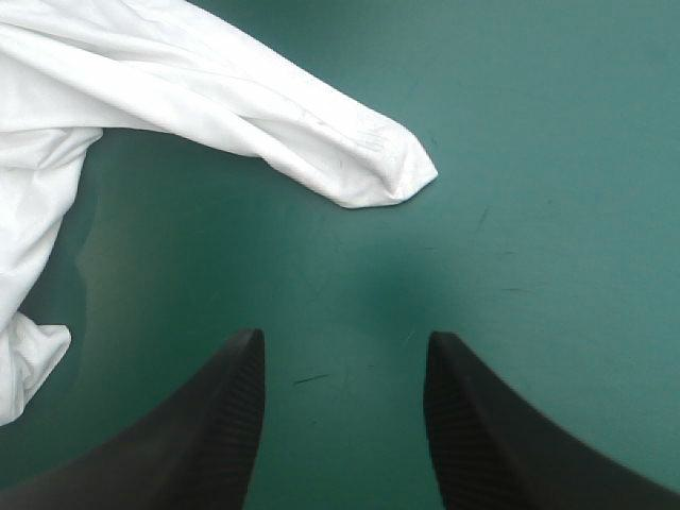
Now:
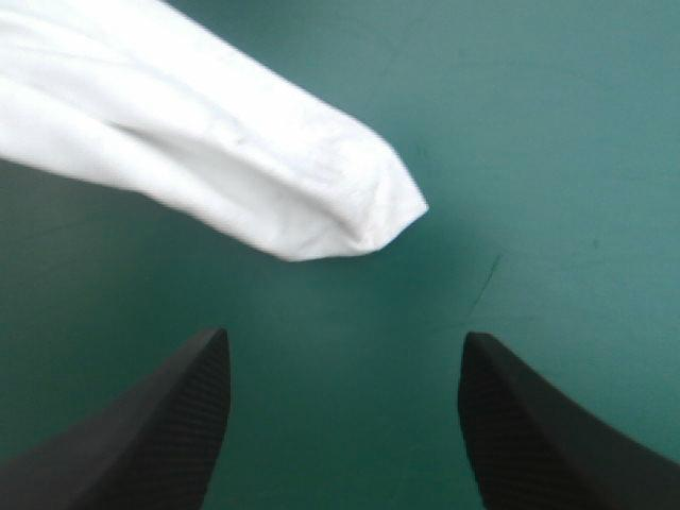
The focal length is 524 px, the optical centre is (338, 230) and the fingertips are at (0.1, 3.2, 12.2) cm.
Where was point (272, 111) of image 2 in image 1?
[339, 110]
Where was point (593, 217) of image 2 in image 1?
[549, 185]
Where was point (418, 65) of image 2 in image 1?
[432, 89]
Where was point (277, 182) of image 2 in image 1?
[342, 150]
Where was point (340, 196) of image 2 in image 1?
[381, 159]
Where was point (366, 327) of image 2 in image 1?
[395, 255]
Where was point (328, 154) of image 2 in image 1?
[374, 137]
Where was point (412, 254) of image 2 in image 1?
[428, 206]
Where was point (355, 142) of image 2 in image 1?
[391, 131]
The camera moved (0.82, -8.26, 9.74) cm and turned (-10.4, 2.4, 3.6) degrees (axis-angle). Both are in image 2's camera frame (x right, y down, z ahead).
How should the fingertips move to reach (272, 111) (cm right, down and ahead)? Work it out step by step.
In image 1: (339, 110)
Lens distortion: small
Corrected for the turn = (339, 110) rotated by (10.4, -2.4, -3.6) degrees = (305, 5)
Parallax in y = 5 - 111 = -106 px
Pixels from centre = 5 - 230 = -225 px
Depth = (focal length * move down - pixels from centre * move ahead) / parallax = (524 * (-8.26) - (-225) * 9.74) / (-106) = (-4328.24 - (-2191.5)) / (-106) = -2136.74 / (-106) = 20.2 cm
Right of the camera = (x - centre x) * depth / focal length = (272 - 338) * 20.2 / 524 = -2.5 cm
Down from the camera = (y - centre y) * depth / focal length = (111 - 230) * 20.2 / 524 = -4.6 cm
Offset = (right, down, depth) - fingertips = (-2.5, -4.6, 20.2) - (0.1, 3.2, 12.2) = (-2.6, -7.8, 8.0) cm
Between the fingers? no
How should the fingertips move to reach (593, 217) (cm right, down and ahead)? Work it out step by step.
In image 1: (549, 185)
Lens distortion: small
Corrected for the turn = (549, 185) rotated by (10.4, -2.4, -3.6) degrees = (524, 75)
Parallax in y = 75 - 217 = -142 px
Pixels from centre = 75 - 230 = -155 px
Depth = (focal length * move down - pixels from centre * move ahead) / parallax = (524 * (-8.26) - (-155) * 9.74) / (-142) = (-4328.24 - (-1509.7)) / (-142) = -2818.54 / (-142) = 19.8 cm
Right of the camera = (x - centre x) * depth / focal length = (593 - 338) * 19.8 / 524 = 9.6 cm
Down from the camera = (y - centre y) * depth / focal length = (217 - 230) * 19.8 / 524 = -0.5 cm
Offset = (right, down, depth) - fingertips = (9.6, -0.5, 19.8) - (0.1, 3.2, 12.2) = (9.5, -3.7, 7.6) cm
Between the fingers? no
